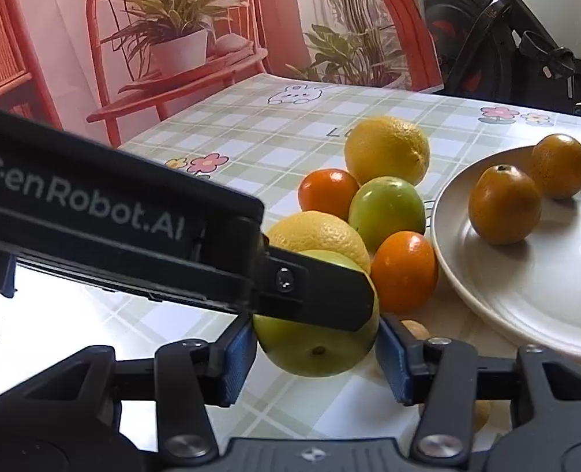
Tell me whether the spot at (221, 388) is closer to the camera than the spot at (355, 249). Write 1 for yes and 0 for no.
1

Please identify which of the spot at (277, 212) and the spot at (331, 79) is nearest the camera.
spot at (277, 212)

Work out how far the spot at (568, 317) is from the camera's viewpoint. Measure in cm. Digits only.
17.7

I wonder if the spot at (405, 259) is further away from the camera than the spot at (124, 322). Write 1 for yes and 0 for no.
0

